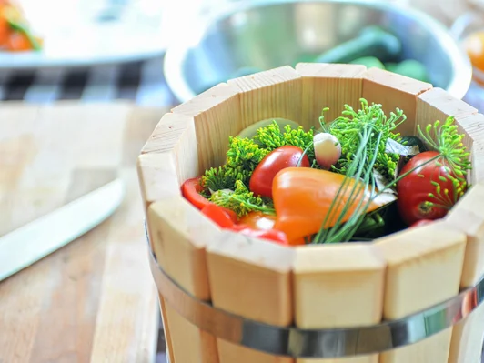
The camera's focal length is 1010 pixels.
(1) What's the spatial distance between the green cucumber at (365, 47) and the red tomato at (425, 187)?
Solution: Roughly 53.3 centimeters in a straight line.
(2) If I'm looking through this camera, how far away is the orange pepper at (314, 200)?
Solution: About 68.7 centimeters.
(3) Which is nearer to the camera, would you say: the green cucumber at (365, 47) or the red tomato at (425, 187)?
Solution: Looks like the red tomato.
(4) What's the camera depth reading for the point at (257, 269)?
Solution: Depth: 62.1 centimeters.
(5) quick check: the point at (84, 182) or the point at (478, 231) closer to cam?
Solution: It's the point at (478, 231).
(6) How far from the camera would you say the point at (289, 80) is?
Solution: The depth is 78.7 centimeters.
(7) If you stretched a string from the orange pepper at (314, 200) straight to the point at (478, 231), how long would it be?
Solution: I get 11.5 centimeters.
